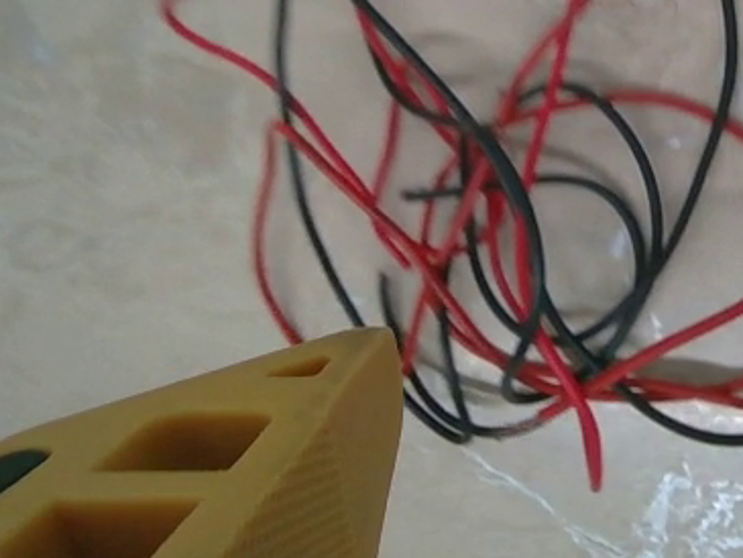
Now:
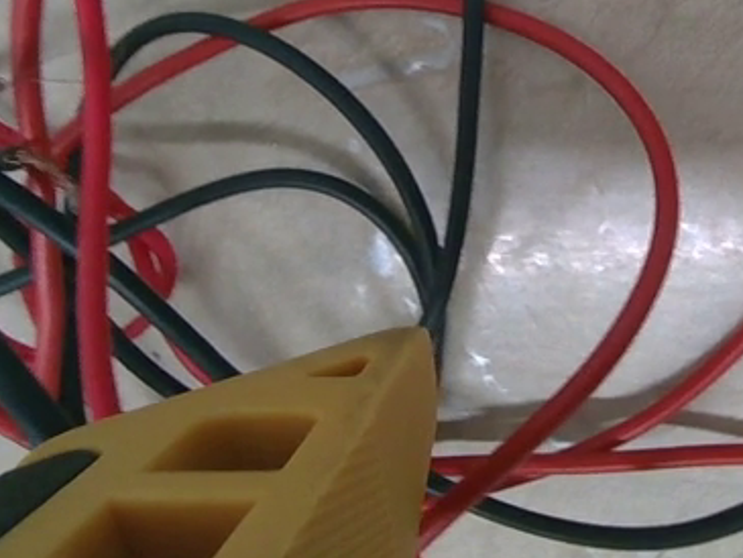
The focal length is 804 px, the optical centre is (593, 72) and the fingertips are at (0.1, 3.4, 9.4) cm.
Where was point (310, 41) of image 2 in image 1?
[622, 114]
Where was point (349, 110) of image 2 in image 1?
[637, 154]
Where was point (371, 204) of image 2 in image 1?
[626, 212]
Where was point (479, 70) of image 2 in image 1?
[713, 153]
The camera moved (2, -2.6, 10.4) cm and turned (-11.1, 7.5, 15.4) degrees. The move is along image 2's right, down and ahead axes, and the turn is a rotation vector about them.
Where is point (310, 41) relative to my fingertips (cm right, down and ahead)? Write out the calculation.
Match in image 1: (622, 114)
Lens distortion: small
With the camera's turn undone = (622, 114) rotated by (11.1, -7.5, -15.4) degrees = (506, -36)
Shift in x = 506 - 310 = 196 px
Pixels from centre = 506 - 593 = -87 px
Depth = (focal length * move right - pixels from centre * move ahead) / shift = (804 * 2 - (-87) * 10.4) / 196 = (1608 - (-904.8)) / 196 = 2512.8 / 196 = 12.8 cm
Right of the camera = (x - centre x) * depth / focal length = (310 - 593) * 12.8 / 804 = -4.5 cm
Down from the camera = (y - centre y) * depth / focal length = (41 - 72) * 12.8 / 804 = -0.5 cm
Offset = (right, down, depth) - fingertips = (-4.5, -0.5, 12.8) - (0.1, 3.4, 9.4) = (-4.6, -3.9, 3.4) cm
Would closing now pinch that exact spot? no
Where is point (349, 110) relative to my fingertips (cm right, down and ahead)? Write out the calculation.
Match in image 1: (637, 154)
Lens distortion: small
With the camera's turn undone = (637, 154) rotated by (11.1, -7.5, -15.4) degrees = (532, -1)
Shift in x = 532 - 349 = 183 px
Pixels from centre = 532 - 593 = -61 px
Depth = (focal length * move right - pixels from centre * move ahead) / shift = (804 * 2 - (-61) * 10.4) / 183 = (1608 - (-634.4)) / 183 = 2242.4 / 183 = 12.3 cm
Right of the camera = (x - centre x) * depth / focal length = (349 - 593) * 12.3 / 804 = -3.7 cm
Down from the camera = (y - centre y) * depth / focal length = (110 - 72) * 12.3 / 804 = 0.6 cm
Offset = (right, down, depth) - fingertips = (-3.7, 0.6, 12.3) - (0.1, 3.4, 9.4) = (-3.8, -2.8, 2.9) cm
Would closing now pinch that exact spot? no
